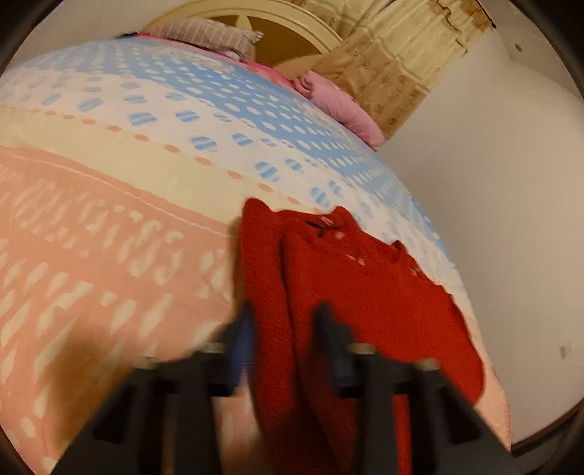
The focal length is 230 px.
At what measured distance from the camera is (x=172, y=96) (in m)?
0.221

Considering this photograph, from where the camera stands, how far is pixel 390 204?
0.491 metres

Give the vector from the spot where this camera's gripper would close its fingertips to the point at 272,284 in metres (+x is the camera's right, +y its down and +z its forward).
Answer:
(-0.007, -0.015, -0.008)

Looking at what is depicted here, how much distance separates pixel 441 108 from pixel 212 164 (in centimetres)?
212.8

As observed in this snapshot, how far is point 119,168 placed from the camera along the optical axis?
0.121 m

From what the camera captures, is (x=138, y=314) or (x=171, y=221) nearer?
(x=138, y=314)

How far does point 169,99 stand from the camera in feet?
0.699

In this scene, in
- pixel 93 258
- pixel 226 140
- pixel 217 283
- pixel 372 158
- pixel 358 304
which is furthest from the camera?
pixel 372 158

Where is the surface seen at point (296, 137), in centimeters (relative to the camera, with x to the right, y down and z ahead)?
(2.1, -20.9, 38.2)

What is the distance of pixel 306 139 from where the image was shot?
0.418 m

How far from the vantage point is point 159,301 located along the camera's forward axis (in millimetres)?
97

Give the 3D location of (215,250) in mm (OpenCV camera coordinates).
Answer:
(-43, 0, 136)

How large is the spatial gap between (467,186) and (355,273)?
1705 mm

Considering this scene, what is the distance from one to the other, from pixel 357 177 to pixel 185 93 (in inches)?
14.81

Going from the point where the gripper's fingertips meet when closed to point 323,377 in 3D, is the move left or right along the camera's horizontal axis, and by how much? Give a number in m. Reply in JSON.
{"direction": "right", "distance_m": 0.018}

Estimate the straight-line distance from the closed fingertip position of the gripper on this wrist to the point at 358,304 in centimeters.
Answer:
6.5

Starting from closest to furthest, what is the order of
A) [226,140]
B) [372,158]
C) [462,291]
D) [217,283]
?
[217,283]
[226,140]
[462,291]
[372,158]

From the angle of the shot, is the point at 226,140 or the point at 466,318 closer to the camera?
the point at 226,140

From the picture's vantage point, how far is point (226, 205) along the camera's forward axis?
164mm

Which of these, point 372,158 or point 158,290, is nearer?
point 158,290

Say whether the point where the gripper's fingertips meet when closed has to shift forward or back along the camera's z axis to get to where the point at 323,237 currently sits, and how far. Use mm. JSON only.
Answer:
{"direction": "forward", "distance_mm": 68}

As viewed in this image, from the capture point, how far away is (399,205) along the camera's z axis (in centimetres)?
55.6

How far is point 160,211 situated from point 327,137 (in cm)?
53.0

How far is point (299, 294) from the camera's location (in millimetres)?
121

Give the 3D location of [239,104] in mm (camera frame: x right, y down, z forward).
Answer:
(-84, -266, 343)

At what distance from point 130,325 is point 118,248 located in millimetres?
43

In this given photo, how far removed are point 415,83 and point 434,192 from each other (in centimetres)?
91.0
